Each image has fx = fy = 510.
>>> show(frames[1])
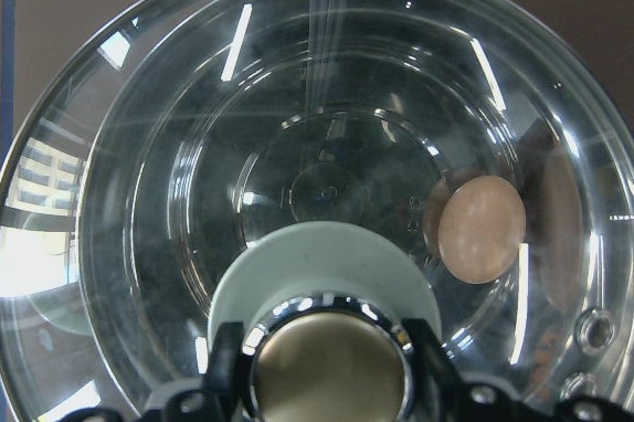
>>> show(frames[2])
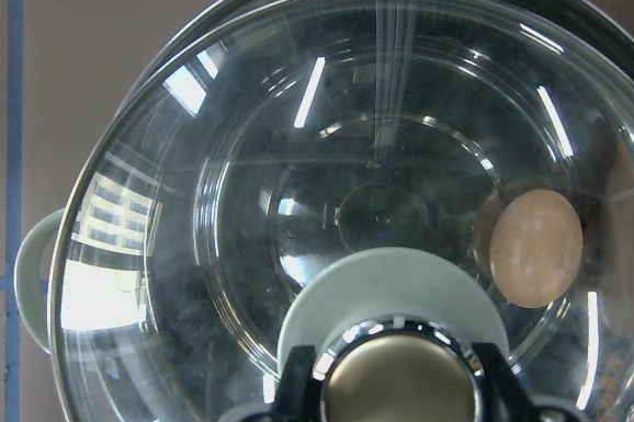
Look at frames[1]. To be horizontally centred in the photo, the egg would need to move left.
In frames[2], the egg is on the right.
